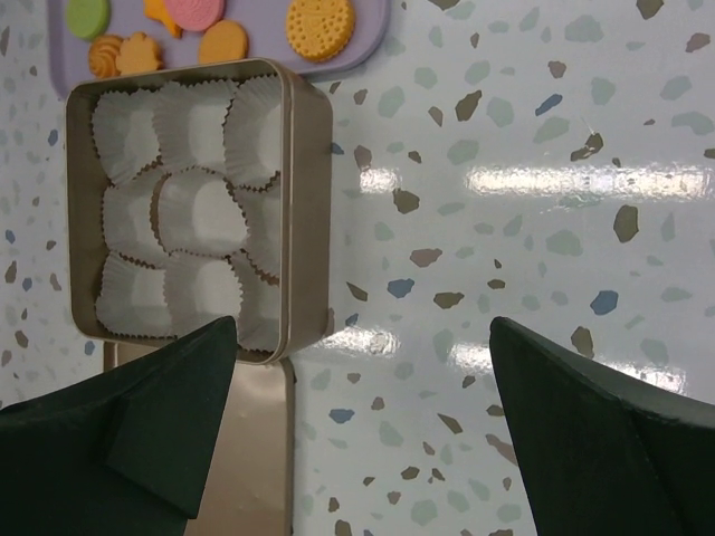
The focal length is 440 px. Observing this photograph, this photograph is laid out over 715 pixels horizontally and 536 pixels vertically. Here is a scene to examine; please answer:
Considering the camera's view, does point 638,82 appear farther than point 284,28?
No

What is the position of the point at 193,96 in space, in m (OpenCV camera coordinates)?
(-0.124, -0.129, 0.314)

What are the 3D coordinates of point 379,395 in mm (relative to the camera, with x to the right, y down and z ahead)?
(9, 83, 303)

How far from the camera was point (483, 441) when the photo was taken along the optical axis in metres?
0.279

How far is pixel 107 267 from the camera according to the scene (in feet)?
1.130

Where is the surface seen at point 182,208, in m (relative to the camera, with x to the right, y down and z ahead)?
(-0.142, -0.052, 0.339)

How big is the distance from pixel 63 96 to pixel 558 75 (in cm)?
39.5

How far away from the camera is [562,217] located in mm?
253

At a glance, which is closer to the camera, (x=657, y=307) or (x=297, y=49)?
(x=657, y=307)

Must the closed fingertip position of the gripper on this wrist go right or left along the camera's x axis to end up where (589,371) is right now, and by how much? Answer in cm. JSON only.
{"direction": "right", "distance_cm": 5.0}

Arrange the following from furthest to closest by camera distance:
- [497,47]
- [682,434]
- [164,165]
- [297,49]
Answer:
[164,165], [297,49], [497,47], [682,434]

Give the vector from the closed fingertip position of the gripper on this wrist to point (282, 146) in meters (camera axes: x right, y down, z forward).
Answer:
(-0.046, -0.090, 0.098)

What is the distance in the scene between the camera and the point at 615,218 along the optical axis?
24.4cm

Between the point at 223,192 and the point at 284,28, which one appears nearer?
the point at 284,28

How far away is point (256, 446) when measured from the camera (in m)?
0.339

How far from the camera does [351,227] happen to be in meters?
0.301

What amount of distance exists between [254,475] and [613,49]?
0.373 m

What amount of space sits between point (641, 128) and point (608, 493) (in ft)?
0.739

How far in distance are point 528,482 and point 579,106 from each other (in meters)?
0.215

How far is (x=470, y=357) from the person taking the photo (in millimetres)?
278

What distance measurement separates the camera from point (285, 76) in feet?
0.811

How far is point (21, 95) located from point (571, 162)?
48.4cm

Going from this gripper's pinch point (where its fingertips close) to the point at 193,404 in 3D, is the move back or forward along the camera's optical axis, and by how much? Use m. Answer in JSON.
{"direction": "back", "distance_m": 0.037}

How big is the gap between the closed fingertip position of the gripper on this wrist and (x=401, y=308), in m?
0.145

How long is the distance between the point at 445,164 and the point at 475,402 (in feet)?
0.498

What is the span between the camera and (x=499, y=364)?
0.451 ft

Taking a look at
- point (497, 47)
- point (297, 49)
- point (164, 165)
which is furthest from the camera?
point (164, 165)
